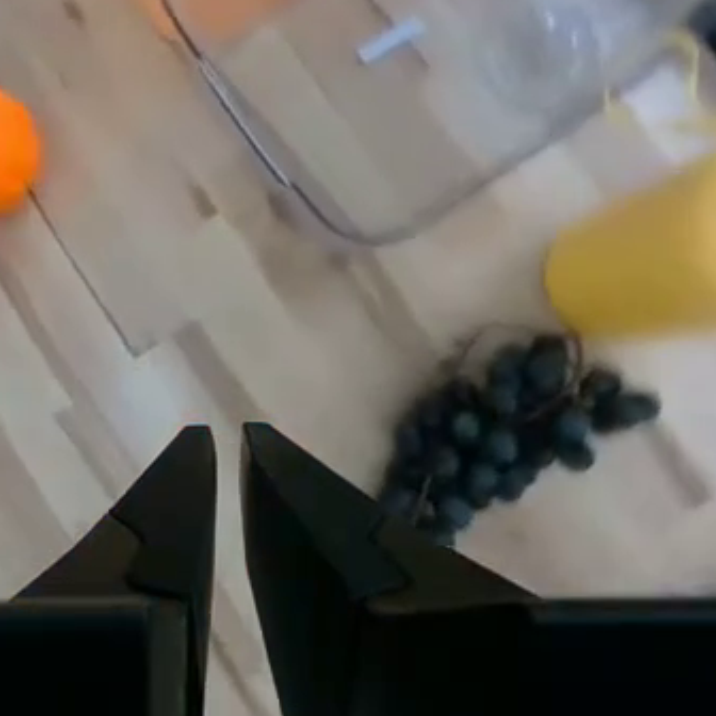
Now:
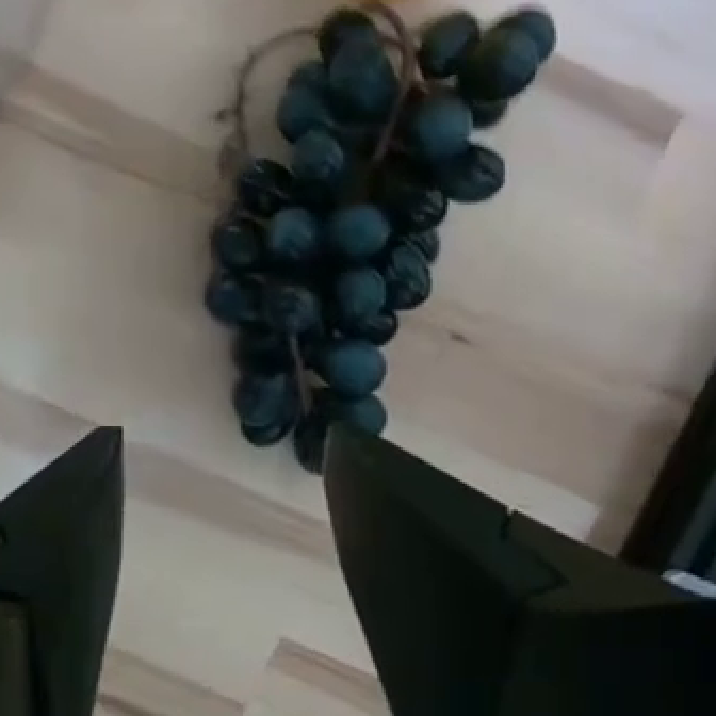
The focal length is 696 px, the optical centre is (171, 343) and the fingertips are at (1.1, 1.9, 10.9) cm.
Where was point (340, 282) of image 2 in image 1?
[474, 465]
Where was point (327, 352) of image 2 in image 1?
[445, 495]
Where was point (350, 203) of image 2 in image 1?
[504, 430]
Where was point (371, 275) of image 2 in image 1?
[493, 472]
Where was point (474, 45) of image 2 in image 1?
[612, 394]
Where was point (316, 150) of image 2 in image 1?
[502, 395]
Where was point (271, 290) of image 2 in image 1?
[435, 447]
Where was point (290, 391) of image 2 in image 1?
[412, 503]
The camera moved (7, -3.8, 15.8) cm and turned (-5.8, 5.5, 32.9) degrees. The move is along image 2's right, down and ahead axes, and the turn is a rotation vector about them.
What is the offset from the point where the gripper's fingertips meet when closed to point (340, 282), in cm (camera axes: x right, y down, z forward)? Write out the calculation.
In image 1: (474, 465)
Lens distortion: too large to triangulate
Depth ~ 19.8 cm
Right of the camera = (x - centre x) * depth / focal length = (340 - 171) * 19.8 / 696 = 4.8 cm
Down from the camera = (y - centre y) * depth / focal length = (282 - 343) * 19.8 / 696 = -1.7 cm
From the fingertips = (right, down, depth) - fingertips = (4.8, -1.7, 19.8) - (1.1, 1.9, 10.9) = (3.7, -3.6, 8.9) cm
Between the fingers? no
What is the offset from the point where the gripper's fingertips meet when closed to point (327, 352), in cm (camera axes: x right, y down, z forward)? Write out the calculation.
In image 1: (445, 495)
Lens distortion: small
Corrected for the turn = (445, 495) rotated by (5.8, -5.5, -32.9) degrees = (390, 275)
Disparity in y = 275 - 352 = -77 px
Pixels from centre = 275 - 343 = -68 px
Depth = (focal length * move down - pixels from centre * move ahead) / disparity = (696 * (-3.8) - (-68) * 15.8) / (-77) = (-2644.8 - (-1074.4)) / (-77) = -1570.4 / (-77) = 20.4 cm
Right of the camera = (x - centre x) * depth / focal length = (327 - 171) * 20.4 / 696 = 4.6 cm
Down from the camera = (y - centre y) * depth / focal length = (352 - 343) * 20.4 / 696 = 0.3 cm
From the fingertips = (right, down, depth) - fingertips = (4.6, 0.3, 20.4) - (1.1, 1.9, 10.9) = (3.5, -1.6, 9.5) cm
Between the fingers? no
